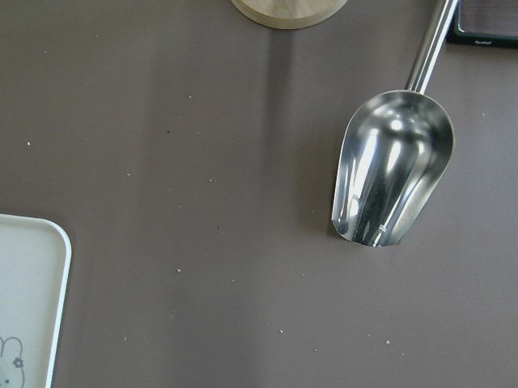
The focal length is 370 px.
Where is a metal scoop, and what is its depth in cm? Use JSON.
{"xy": [398, 139], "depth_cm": 35.4}
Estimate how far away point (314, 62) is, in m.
0.392
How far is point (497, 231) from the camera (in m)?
0.368
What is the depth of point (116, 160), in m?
0.389
